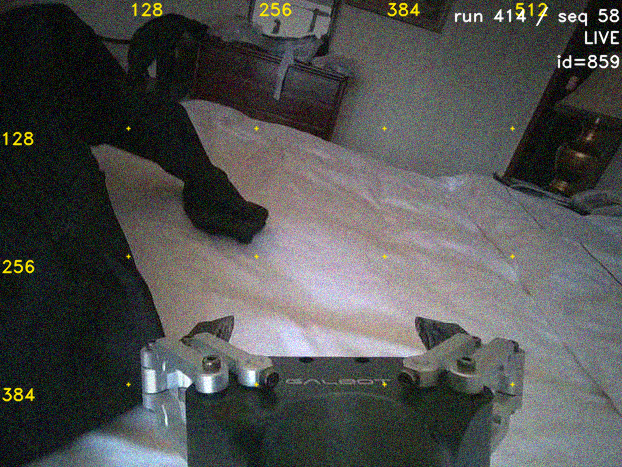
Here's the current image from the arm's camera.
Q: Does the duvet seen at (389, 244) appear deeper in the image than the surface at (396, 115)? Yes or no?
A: No
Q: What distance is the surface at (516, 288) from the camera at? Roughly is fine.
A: 68 centimetres
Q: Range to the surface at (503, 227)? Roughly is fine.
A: 94 centimetres
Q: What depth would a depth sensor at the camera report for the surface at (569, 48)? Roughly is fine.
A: 294 centimetres
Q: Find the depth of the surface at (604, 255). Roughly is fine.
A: 81 centimetres
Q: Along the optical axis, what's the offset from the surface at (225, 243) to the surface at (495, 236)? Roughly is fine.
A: 36 centimetres
